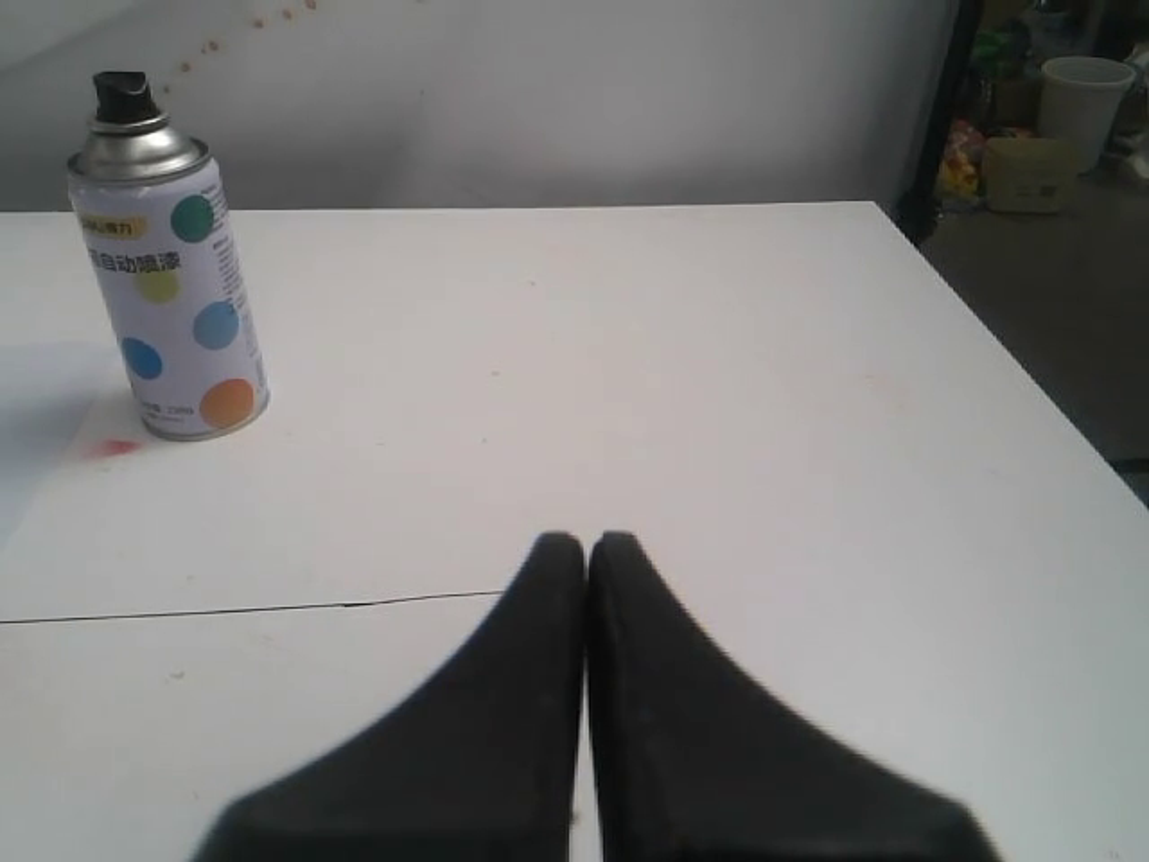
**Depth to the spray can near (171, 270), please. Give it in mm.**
Its depth is about 388mm.

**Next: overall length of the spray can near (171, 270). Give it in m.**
It's about 0.171m long.

